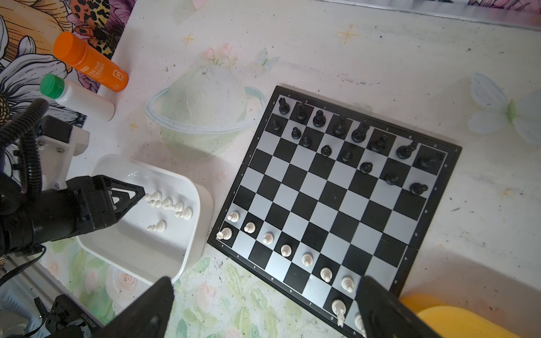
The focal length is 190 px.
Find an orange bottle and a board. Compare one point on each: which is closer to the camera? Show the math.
Orange bottle: pixel (72, 51), depth ≈ 34.9 cm
Board: pixel (331, 210), depth ≈ 28.5 cm
Comparison: 28.5 < 34.9
Answer: board
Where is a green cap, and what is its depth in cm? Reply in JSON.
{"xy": [51, 87], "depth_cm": 34.8}
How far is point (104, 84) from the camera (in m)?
0.425
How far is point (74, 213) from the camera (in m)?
0.236
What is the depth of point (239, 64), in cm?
38.0
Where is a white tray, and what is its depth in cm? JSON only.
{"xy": [153, 255], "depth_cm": 36.5}
